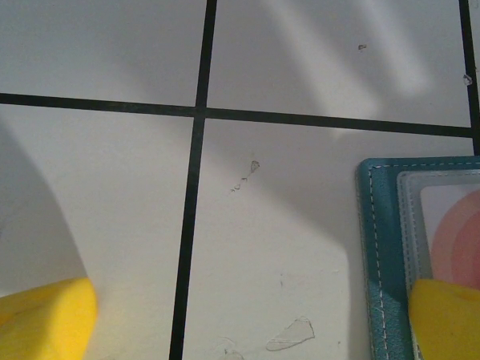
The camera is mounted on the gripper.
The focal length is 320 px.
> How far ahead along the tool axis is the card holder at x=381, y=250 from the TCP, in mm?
11 mm
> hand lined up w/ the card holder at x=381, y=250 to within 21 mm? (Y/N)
N
